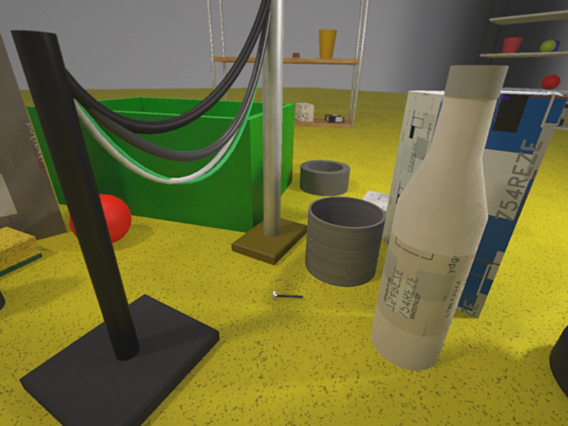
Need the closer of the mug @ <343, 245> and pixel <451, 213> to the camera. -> Pixel <451, 213>.
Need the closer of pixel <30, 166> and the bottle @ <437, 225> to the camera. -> The bottle @ <437, 225>.
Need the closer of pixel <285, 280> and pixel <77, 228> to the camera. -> Pixel <77, 228>.
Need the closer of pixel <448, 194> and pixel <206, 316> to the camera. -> Pixel <448, 194>.
